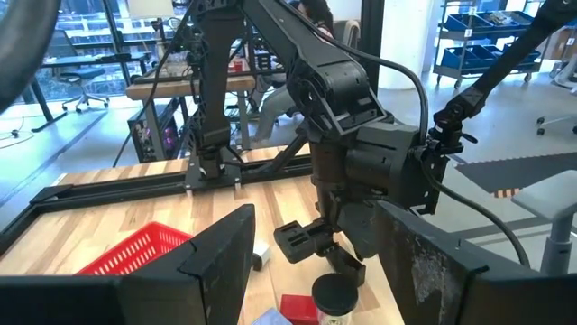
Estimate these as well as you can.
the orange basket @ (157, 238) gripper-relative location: left 22.6 cm, down 21.6 cm and forward 30.4 cm
